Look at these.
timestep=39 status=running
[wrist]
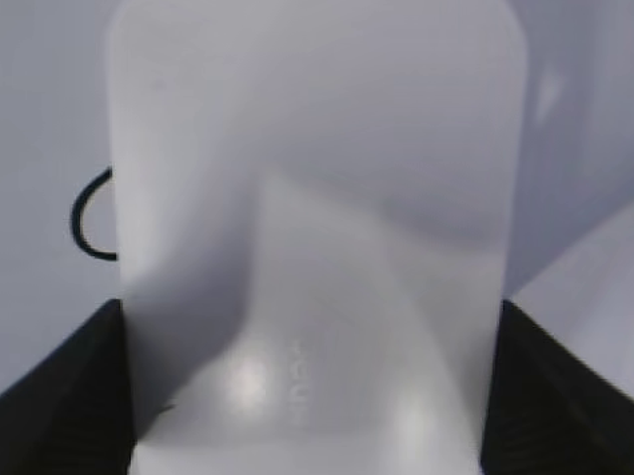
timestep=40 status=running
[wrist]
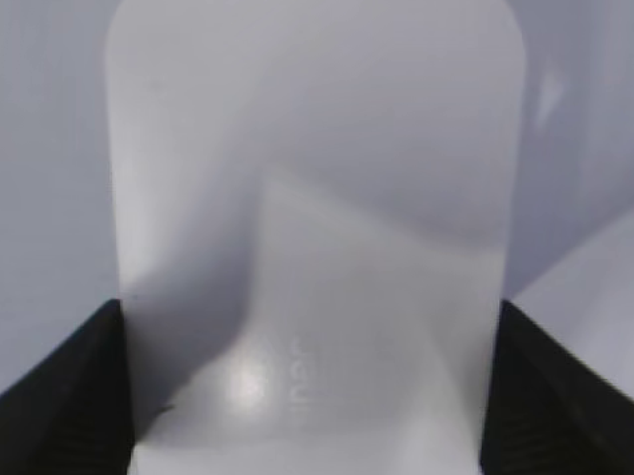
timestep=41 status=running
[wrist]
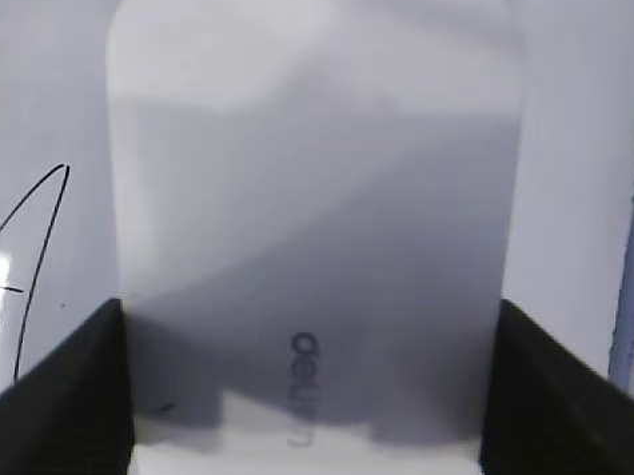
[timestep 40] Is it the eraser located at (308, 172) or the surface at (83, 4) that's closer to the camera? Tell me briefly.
Pretty sure it's the eraser located at (308, 172).
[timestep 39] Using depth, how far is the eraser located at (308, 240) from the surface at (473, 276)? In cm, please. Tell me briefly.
It's about 2.6 centimeters.
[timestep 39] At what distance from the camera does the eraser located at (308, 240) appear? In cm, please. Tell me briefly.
I'd estimate 9.9 centimeters.
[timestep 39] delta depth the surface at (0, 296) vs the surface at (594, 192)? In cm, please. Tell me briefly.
By about 2.1 centimeters.
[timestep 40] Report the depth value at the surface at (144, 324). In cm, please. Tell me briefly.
10.5 centimeters.
